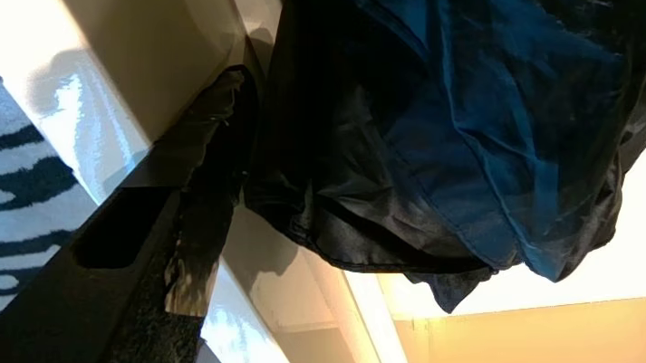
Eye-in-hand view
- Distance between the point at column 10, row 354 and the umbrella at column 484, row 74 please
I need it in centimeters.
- 8 centimeters
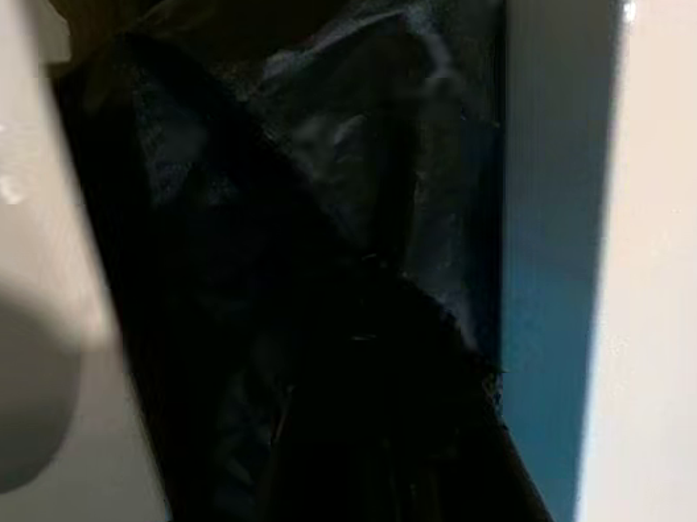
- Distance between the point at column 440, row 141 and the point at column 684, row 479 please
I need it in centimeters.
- 9 centimeters
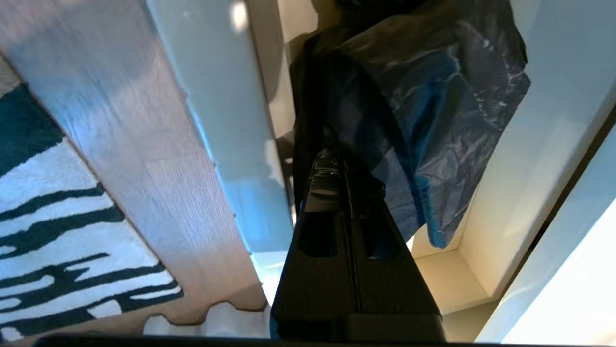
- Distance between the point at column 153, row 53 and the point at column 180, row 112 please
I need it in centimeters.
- 10 centimeters
